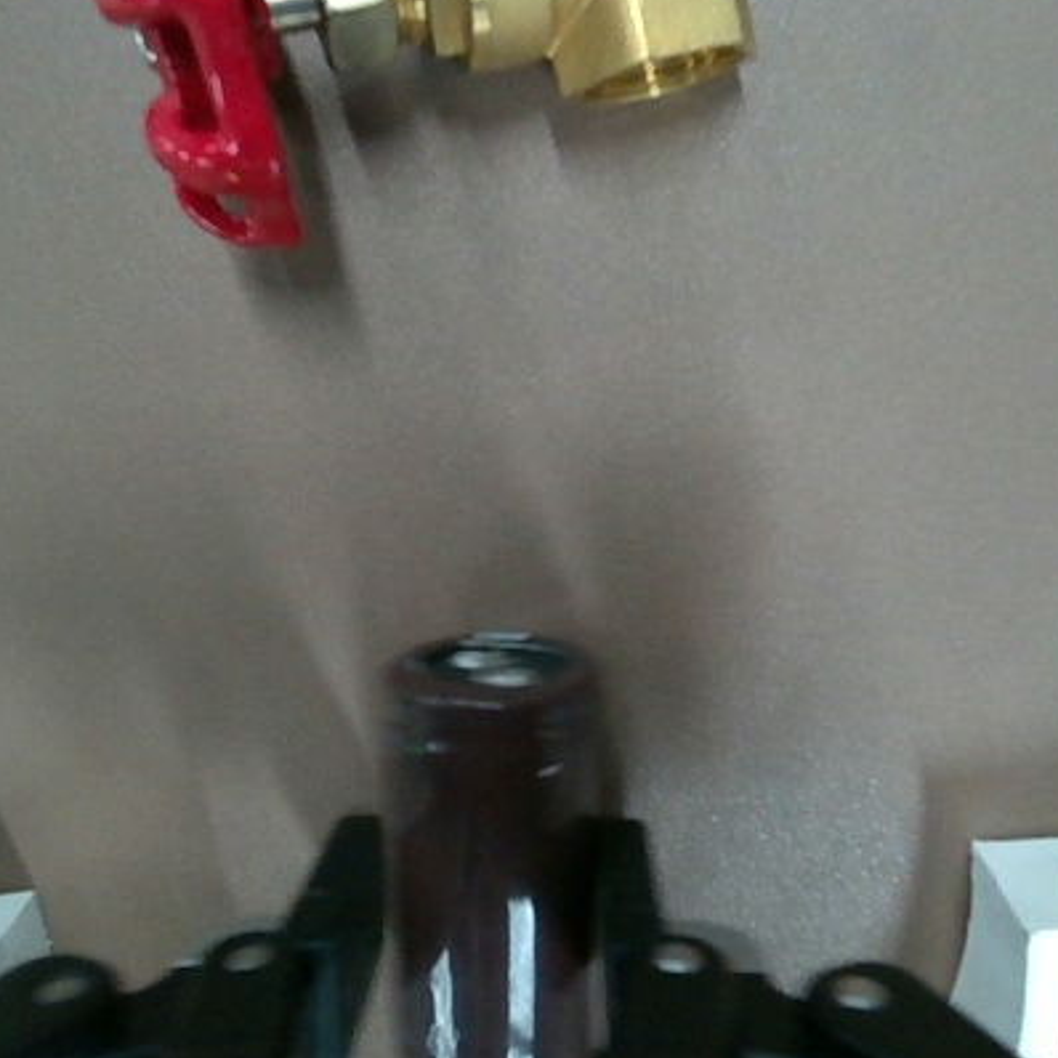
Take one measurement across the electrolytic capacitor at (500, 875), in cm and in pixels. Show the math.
True size ≈ 2.7 cm
Edges: (394, 875), (591, 875)
Size in the image = 591 - 394 = 197 px
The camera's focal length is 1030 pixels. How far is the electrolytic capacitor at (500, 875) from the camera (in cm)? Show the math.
Depth = focal length * true size / size in the image = 1030 * 2.7 / 197 = 14.1 cm
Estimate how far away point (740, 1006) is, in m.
0.114
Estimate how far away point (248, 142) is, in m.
0.105
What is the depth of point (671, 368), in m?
0.150
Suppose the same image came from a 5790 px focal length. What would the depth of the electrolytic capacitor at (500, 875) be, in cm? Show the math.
Depth = focal length * true size / size in the image = 5790 * 2.7 / 197 = 79.4 cm
